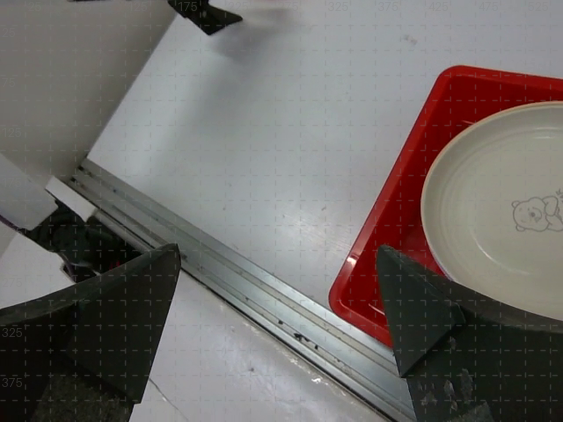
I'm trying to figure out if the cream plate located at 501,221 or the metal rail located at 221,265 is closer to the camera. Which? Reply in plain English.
The nearer one is the cream plate.
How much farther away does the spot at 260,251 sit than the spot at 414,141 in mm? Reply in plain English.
The spot at 260,251 is 124 millimeters farther back.
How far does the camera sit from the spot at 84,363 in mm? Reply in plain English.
About 81 millimeters from the camera.
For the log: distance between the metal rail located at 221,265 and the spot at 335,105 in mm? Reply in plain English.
About 286 millimeters apart.
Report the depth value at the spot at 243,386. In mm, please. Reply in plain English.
Depth: 419 millimeters.
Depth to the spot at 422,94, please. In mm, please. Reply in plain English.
Depth: 451 millimeters.
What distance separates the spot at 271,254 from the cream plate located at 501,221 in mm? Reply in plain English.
It's about 271 millimeters.
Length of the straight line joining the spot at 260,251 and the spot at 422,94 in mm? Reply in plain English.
Somewhere around 300 millimeters.
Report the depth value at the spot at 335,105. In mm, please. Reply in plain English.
It's roughly 504 millimeters from the lens.
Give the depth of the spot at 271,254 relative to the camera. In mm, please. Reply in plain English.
Depth: 467 millimeters.
